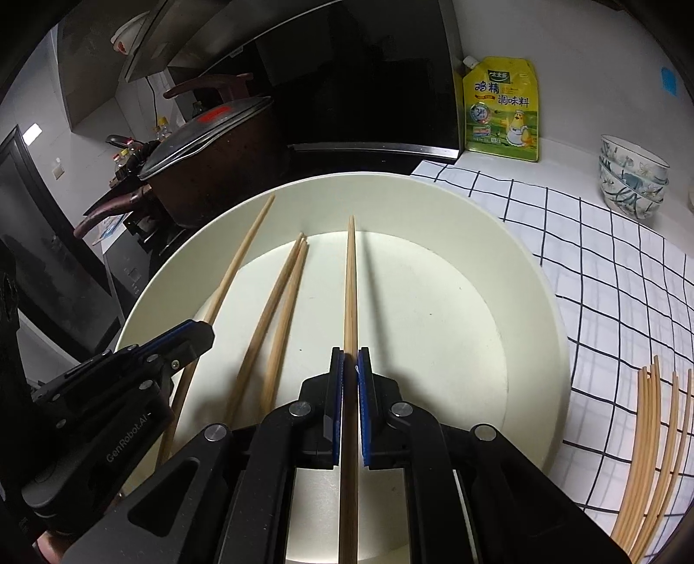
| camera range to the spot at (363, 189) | 8.2 inches |
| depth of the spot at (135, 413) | 2.6 inches |
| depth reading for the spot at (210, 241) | 8.7 inches |
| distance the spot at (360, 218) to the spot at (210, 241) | 5.5 inches |
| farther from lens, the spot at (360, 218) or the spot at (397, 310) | the spot at (360, 218) |
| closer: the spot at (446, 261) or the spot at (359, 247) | the spot at (446, 261) |
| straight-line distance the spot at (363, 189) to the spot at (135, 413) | 8.3 inches |
